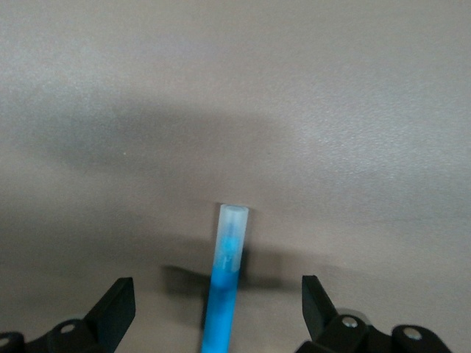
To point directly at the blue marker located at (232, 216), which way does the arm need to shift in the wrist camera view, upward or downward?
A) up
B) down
A)
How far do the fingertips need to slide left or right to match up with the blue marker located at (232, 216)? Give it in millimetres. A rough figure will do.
right: 8 mm
